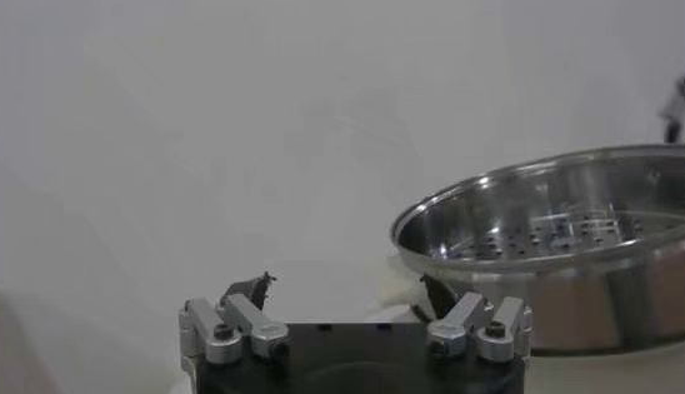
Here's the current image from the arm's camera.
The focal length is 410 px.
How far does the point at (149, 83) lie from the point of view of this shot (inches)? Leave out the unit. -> 24.5
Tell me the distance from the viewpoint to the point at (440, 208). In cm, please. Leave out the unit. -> 49.6
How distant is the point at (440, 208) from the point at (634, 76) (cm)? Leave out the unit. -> 49.5
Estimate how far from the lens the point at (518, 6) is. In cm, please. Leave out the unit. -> 67.4
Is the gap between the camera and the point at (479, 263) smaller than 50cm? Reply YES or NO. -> YES
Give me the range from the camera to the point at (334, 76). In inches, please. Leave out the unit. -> 26.0
